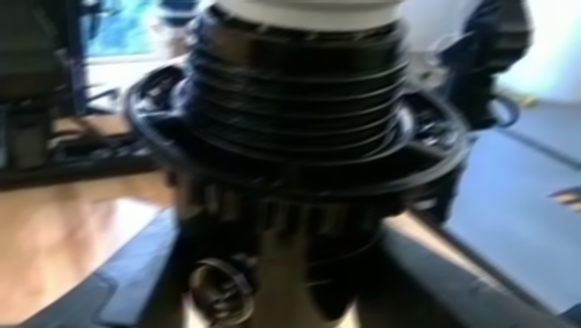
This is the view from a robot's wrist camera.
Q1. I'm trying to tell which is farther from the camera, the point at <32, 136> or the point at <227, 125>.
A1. point at <32, 136>

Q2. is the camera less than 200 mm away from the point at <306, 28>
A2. yep

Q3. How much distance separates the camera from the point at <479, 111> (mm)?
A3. 772

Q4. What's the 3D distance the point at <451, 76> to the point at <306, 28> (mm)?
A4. 733

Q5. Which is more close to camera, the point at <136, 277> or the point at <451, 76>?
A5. point at <136, 277>

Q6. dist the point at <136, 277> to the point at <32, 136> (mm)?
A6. 483

